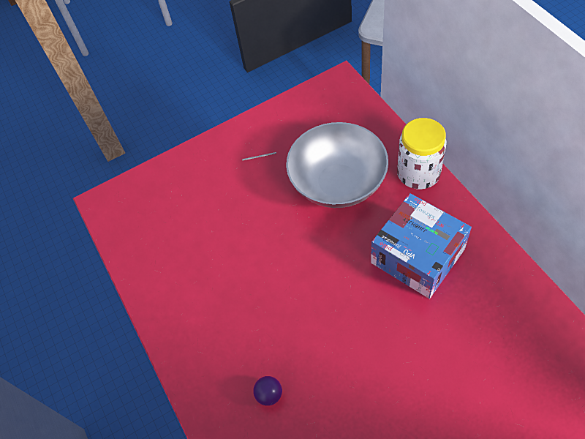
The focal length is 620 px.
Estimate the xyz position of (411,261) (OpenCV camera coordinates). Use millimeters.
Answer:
(169, 60, 884)

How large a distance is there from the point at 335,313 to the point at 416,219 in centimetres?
18.4

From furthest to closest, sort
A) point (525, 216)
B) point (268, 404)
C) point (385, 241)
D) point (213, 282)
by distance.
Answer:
point (525, 216) → point (213, 282) → point (385, 241) → point (268, 404)

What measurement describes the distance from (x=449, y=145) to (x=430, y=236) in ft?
1.17

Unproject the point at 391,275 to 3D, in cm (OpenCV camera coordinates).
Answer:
(15.2, 8.6, 95.1)

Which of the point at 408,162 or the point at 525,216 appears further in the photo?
the point at 525,216

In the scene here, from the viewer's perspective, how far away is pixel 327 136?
106.1cm

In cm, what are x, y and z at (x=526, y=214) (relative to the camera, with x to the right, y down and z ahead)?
(40.5, -0.8, 107.7)

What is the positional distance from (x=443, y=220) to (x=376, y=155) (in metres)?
0.18

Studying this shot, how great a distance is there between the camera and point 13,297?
6.797ft

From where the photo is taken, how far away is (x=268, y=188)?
3.473 feet

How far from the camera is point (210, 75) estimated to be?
8.283 ft

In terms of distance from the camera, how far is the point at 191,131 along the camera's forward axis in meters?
2.38

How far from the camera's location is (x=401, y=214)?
926 millimetres

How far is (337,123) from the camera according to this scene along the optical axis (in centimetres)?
104.6

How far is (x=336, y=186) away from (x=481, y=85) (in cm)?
28.5

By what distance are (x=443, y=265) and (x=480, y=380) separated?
165mm

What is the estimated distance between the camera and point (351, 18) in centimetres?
259.3

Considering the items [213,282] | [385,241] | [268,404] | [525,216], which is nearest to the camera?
[268,404]

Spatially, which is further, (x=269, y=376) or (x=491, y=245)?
(x=491, y=245)

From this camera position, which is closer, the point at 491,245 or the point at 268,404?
the point at 268,404

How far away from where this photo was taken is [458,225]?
2.978 ft

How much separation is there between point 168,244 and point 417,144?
43.0 cm
